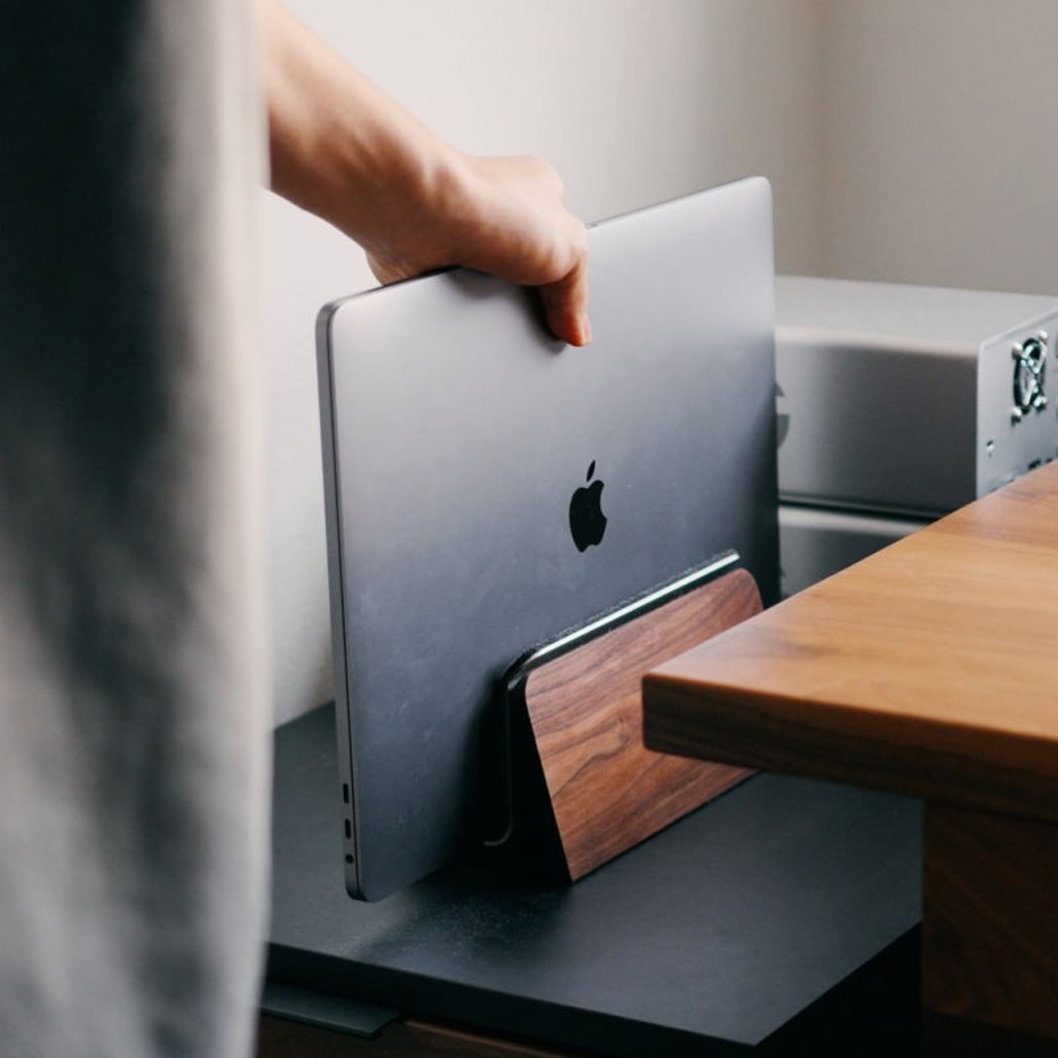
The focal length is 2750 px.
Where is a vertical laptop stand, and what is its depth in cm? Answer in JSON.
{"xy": [610, 730], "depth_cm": 118.8}
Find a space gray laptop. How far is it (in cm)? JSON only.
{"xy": [529, 495], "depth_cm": 115.7}
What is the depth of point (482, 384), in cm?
111.9
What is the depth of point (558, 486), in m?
1.18
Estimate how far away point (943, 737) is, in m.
0.91
